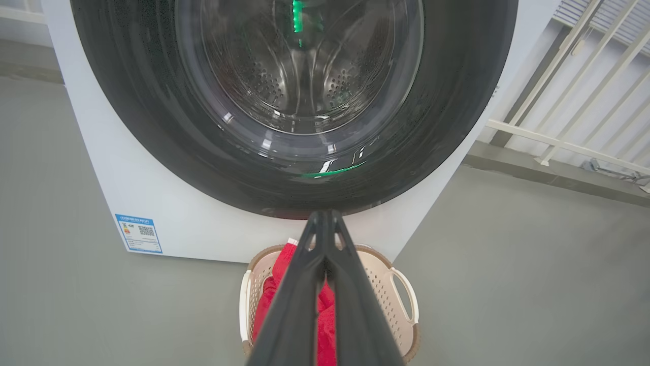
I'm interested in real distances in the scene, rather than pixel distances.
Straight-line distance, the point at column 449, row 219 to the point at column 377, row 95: 31.4 in.
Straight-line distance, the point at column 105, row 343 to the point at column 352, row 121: 23.3 in.
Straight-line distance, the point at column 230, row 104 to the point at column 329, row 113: 6.2 in.
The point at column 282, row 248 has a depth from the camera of 19.7 in.
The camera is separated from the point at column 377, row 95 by 14.9 in.
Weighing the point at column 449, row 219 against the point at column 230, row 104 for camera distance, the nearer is the point at column 230, row 104.
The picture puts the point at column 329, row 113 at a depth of 16.2 in.
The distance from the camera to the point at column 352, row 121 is 16.1 in.
